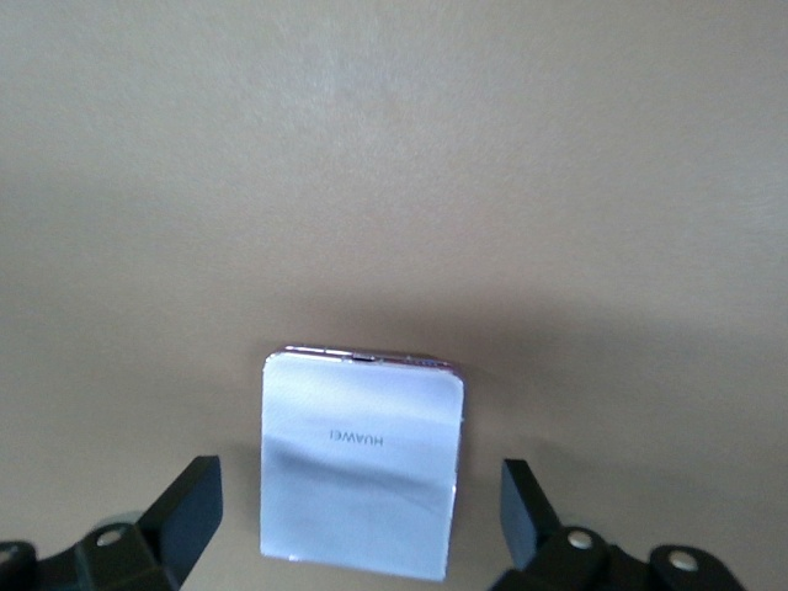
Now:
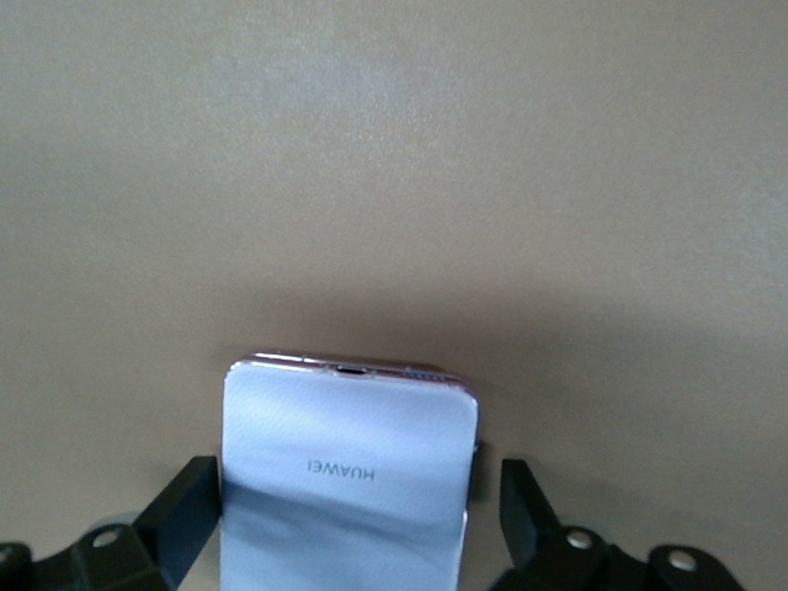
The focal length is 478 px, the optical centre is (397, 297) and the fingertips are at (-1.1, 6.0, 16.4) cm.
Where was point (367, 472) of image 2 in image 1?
[377, 439]
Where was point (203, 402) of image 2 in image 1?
[245, 388]
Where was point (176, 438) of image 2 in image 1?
[223, 421]
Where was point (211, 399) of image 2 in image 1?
[251, 386]
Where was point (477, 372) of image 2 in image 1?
[478, 363]
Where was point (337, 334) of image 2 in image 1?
[352, 330]
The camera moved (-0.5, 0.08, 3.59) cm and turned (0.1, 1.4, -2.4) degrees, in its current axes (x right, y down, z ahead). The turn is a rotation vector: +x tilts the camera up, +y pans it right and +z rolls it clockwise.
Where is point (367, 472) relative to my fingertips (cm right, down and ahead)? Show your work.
Match in image 1: (377, 439)
Lens distortion: small
Corrected for the turn = (377, 439) rotated by (-0.1, -1.4, 2.4) degrees = (359, 439)
Parallax in y = 439 − 472 = -33 px
Pixels from centre = 439 − 297 = 142 px
Depth = (focal length × move down − pixels from centre × move ahead) / parallax = (478 × 0.08 − 142 × 3.59) / (-33) = (38.24 − 509.78) / (-33) = -471.54 / (-33) = 14.3 cm
Right of the camera = (x − centre x) × depth / focal length = (367 − 397) × 14.3 / 478 = -0.9 cm
Down from the camera = (y − centre y) × depth / focal length = (472 − 297) × 14.3 / 478 = 5.2 cm
From the fingertips = (right, down, depth) − fingertips = (-0.9, 5.2, 14.3) − (-1.1, 6.0, 16.4) = (0.2, -0.8, -2.1) cm
Would closing now pinch that exact spot? yes
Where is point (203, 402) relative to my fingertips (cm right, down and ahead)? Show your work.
Match in image 1: (245, 388)
Lens distortion: small
Corrected for the turn = (245, 388) rotated by (-0.1, -1.4, 2.4) degrees = (228, 383)
Parallax in x = 228 − 203 = 25 px
Pixels from centre = 228 − 397 = -169 px
Depth = (focal length × move right − pixels from centre × move ahead) / parallax = (478 × (-0.5) − (-169) × 3.59) / 25 = (-239 − (-606.71)) / 25 = 367.71 / 25 = 14.7 cm
Right of the camera = (x − centre x) × depth / focal length = (203 − 397) × 14.7 / 478 = -6.0 cm
Down from the camera = (y − centre y) × depth / focal length = (402 − 297) × 14.7 / 478 = 3.2 cm
From the fingertips = (right, down, depth) − fingertips = (-6.0, 3.2, 14.7) − (-1.1, 6.0, 16.4) = (-4.9, -2.8, -1.7) cm
Would closing now pinch that exact spot? no
